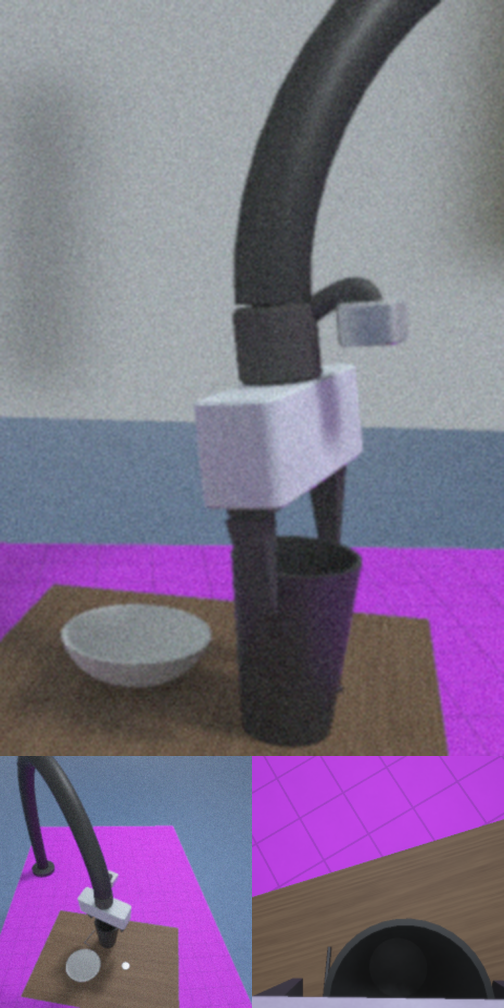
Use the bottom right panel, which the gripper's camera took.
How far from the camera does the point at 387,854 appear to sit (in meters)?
0.23

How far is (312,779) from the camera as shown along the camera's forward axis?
0.800 ft

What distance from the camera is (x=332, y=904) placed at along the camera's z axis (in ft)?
0.74

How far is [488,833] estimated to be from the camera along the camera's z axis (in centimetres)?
22.9

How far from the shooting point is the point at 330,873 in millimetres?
229
